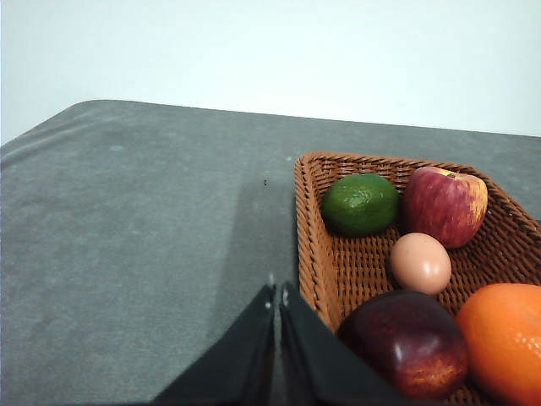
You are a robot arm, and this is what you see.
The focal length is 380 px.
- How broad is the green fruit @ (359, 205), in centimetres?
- 7.1 cm
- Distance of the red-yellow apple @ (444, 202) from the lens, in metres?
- 0.327 m
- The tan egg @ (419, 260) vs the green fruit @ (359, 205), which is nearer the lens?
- the tan egg
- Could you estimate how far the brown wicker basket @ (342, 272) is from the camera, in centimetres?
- 32.1 cm
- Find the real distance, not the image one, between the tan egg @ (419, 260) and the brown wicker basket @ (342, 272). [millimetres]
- 64 mm
